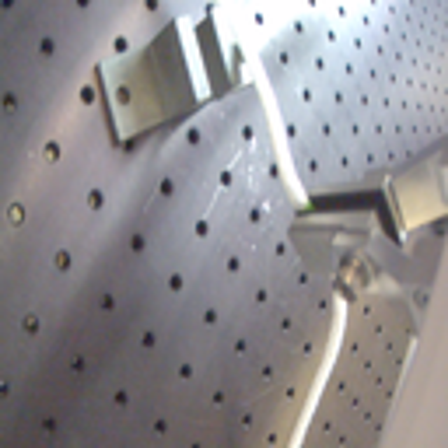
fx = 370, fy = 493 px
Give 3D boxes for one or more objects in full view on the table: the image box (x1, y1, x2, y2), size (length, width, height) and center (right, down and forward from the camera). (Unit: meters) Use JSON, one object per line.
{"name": "metal bracket", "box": [98, 10, 248, 144], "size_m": [0.056, 0.029, 0.029], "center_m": [-0.023, -0.050, 0.157]}

